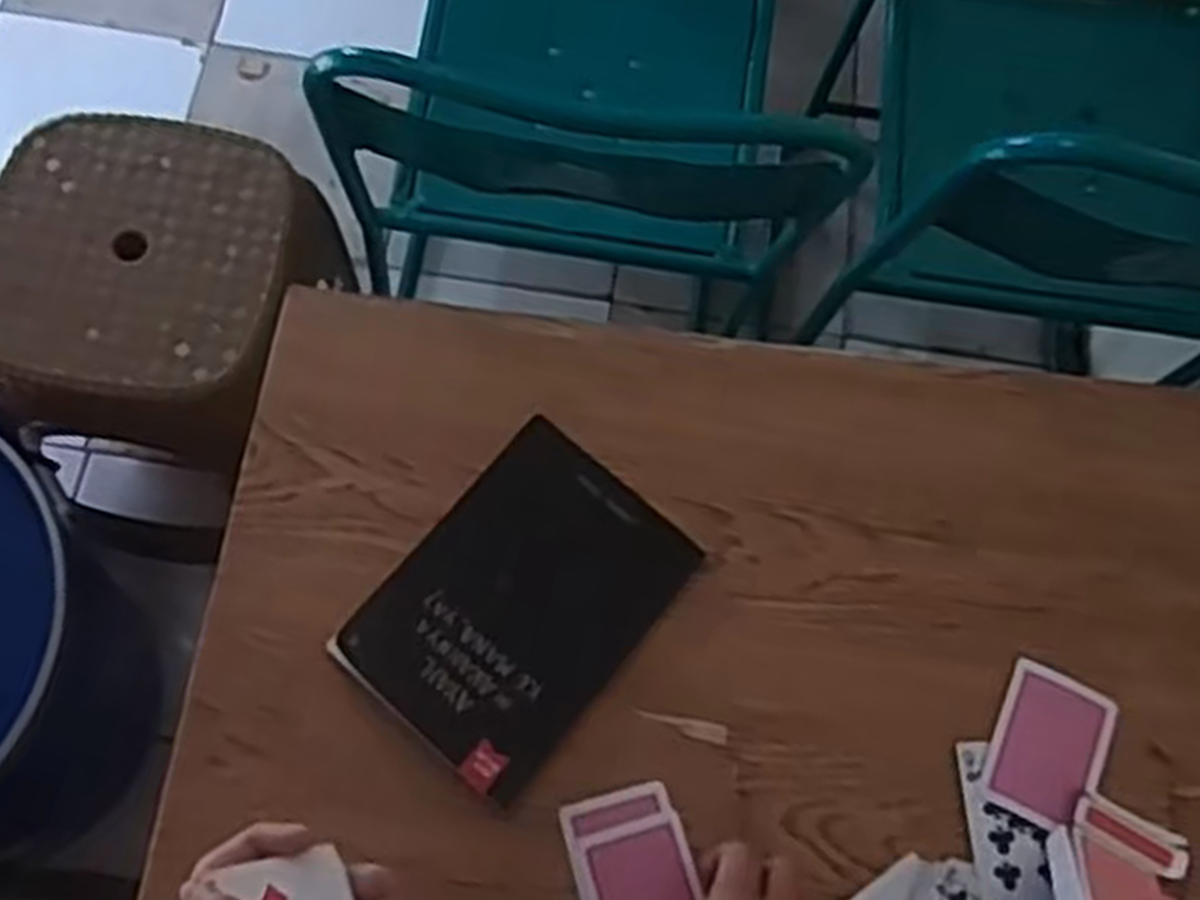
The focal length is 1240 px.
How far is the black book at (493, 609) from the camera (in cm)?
72.8
